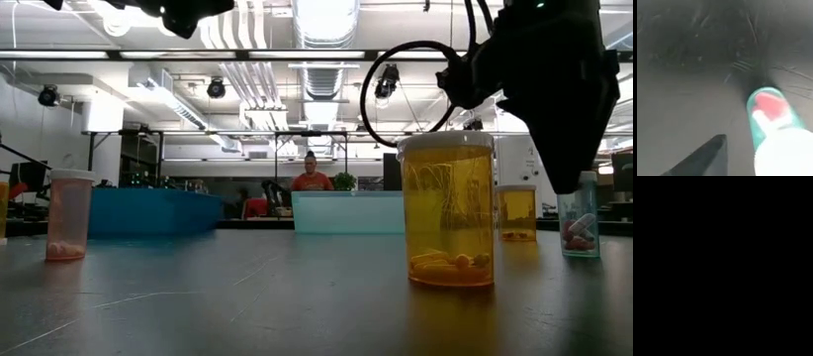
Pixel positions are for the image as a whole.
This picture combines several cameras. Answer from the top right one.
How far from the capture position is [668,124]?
6.41 inches

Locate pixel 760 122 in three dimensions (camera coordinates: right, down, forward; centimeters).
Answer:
(1.4, 1.4, 11.0)

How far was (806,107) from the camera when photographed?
156mm

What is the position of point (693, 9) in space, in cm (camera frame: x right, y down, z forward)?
(-1.5, -3.9, 14.3)

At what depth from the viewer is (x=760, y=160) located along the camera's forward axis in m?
0.088

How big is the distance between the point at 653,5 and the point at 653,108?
5.5cm

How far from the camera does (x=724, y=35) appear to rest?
0.146m

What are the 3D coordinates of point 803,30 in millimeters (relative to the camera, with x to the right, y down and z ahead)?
(41, -30, 143)

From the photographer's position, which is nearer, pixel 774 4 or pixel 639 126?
pixel 774 4

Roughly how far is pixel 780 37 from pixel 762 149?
76mm

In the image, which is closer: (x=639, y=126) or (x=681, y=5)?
(x=681, y=5)

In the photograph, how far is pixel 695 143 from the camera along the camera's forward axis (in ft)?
0.544

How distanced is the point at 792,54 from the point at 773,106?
3.9 cm

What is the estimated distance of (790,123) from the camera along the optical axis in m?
0.099

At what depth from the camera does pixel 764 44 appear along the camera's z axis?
0.147 metres

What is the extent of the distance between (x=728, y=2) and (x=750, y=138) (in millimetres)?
77

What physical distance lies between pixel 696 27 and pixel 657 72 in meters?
0.032

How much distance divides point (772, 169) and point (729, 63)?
0.246 feet

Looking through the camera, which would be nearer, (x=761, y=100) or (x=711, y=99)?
(x=761, y=100)

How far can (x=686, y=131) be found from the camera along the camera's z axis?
16.4 centimetres

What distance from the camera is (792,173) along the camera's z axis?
88 mm
